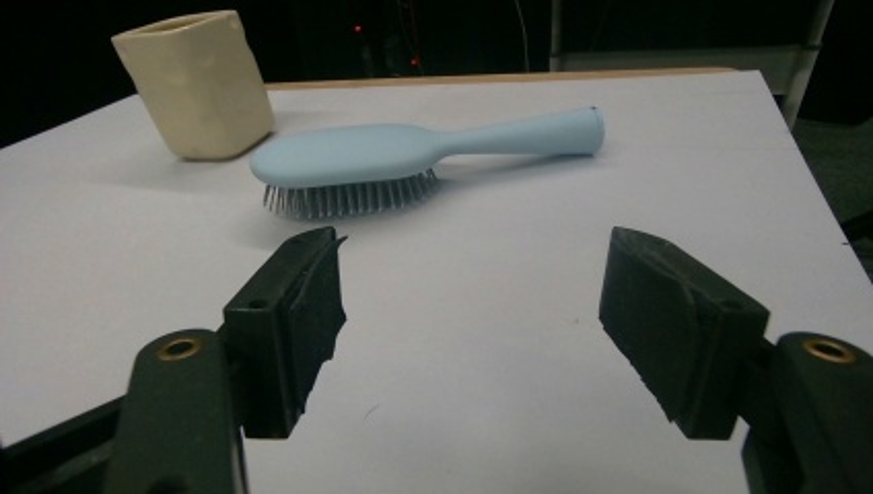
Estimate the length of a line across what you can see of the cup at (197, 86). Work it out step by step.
True span ≈ 9.6 cm
Edges: (146, 107), (255, 64)
Span in the image = √((255 − 146)² + (107 − 64)²) = 117 px
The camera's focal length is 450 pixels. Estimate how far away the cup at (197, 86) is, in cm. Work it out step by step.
Depth = focal length × true span ÷ span in the image = 450 × 9.6 ÷ 117 = 36.9 cm
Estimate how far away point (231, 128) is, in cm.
38.0
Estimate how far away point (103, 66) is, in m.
0.916
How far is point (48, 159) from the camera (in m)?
0.469
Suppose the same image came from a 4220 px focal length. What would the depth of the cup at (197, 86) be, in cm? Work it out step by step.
Depth = focal length × true span ÷ span in the image = 4220 × 9.6 ÷ 117 = 346.3 cm
